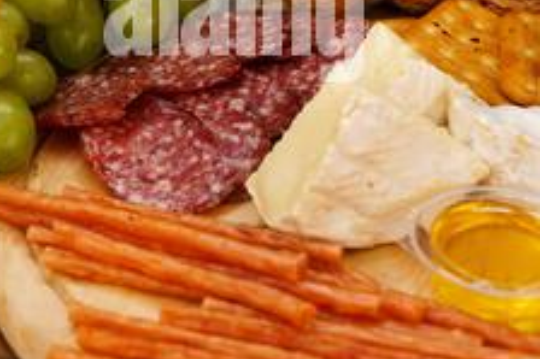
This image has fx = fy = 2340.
**Question:** Say the depth of the cracker @ x=461, y=44. I need it in cm. Return JSON.
**Answer:** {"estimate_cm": 88.8}

**Question:** Estimate the distance that separates the soft white cheese @ x=365, y=150 and the green grape @ x=78, y=32. I need it in cm. Return JSON.
**Answer:** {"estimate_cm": 13.7}

**Question:** Next, the distance between the cracker @ x=461, y=44 and the salami slice @ x=128, y=85. I need it in cm. Return JSON.
**Answer:** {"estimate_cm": 13.7}

**Question:** Quick one: depth of the green grape @ x=78, y=32 (cm)? Return JSON.
**Answer:** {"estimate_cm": 85.9}

**Question:** Measure how far the point at x=162, y=179 and the point at x=304, y=227 are from each other. I need it in cm. Return JSON.
**Answer:** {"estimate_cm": 5.8}

**Question:** Say the depth of the soft white cheese @ x=365, y=150. I need it in cm. Return JSON.
**Answer:** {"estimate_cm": 77.4}

**Question:** What's the z-distance of the point at x=485, y=119 from the camera (cm)? Return JSON.
**Answer:** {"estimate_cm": 80.5}

